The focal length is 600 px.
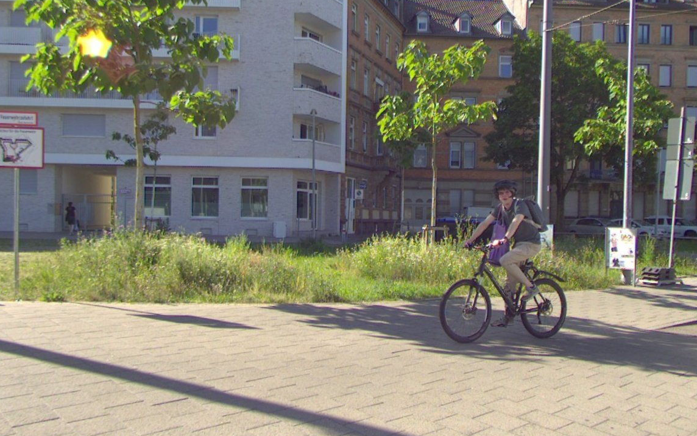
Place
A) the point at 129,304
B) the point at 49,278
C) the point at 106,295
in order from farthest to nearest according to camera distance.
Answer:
the point at 49,278, the point at 106,295, the point at 129,304

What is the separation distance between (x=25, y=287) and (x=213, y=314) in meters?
3.27

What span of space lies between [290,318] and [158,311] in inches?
67.6

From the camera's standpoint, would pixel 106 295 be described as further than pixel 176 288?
No

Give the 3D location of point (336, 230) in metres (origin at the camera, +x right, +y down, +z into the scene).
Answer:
(-0.81, 0.74, 37.50)

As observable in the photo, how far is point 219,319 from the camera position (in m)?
7.34

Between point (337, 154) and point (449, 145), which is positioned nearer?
point (337, 154)

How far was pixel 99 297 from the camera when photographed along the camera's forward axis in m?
8.61

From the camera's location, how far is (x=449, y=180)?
50.2 meters

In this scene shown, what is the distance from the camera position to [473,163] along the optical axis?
50.6 metres

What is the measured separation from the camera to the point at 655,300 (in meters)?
11.0

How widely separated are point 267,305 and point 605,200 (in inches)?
1920

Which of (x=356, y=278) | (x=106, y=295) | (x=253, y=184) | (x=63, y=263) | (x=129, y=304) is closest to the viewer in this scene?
(x=129, y=304)

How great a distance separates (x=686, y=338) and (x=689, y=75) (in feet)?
171

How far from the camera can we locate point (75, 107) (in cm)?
3308

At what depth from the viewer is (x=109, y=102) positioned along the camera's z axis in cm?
3261

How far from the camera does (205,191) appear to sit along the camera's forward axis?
3848cm

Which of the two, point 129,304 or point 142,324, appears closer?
point 142,324

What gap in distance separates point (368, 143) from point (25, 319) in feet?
120

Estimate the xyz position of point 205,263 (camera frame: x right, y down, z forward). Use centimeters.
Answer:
(-236, 72, 981)

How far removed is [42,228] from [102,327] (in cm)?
3064

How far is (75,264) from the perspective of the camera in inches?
407

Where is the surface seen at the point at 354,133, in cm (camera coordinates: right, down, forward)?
(35, -536, 4017)
